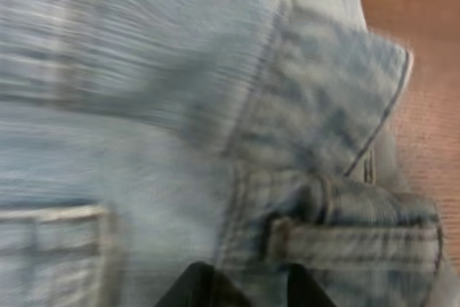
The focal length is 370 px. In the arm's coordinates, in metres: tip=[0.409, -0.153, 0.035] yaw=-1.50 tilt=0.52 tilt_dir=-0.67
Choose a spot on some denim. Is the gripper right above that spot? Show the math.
Denim: pixel (144, 91)
Spot straight below the gripper: (206, 235)
Gap right in the image ≈ -0.020 m
Gap up in the image ≈ 0.052 m
Image right, in the arm's axes = (cos(yaw), sin(yaw)) = (cos(-1.50), sin(-1.50)) = (0.071, -0.997)
Image up, in the arm's axes = (-sin(yaw), cos(yaw)) = (0.997, 0.071)
Move = gap right · image right + gap up · image up = -0.020 · (0.071, -0.997) + 0.052 · (0.997, 0.071) = (0.050, 0.024) m
Goal = tip + move = (0.409, -0.153) + (0.050, 0.024) = (0.459, -0.129) m
Distance to move = √(0.050² + 0.024²) = 0.055 m
Lined up (within 0.02 m)? 0.055 ≥ 0.02, so no
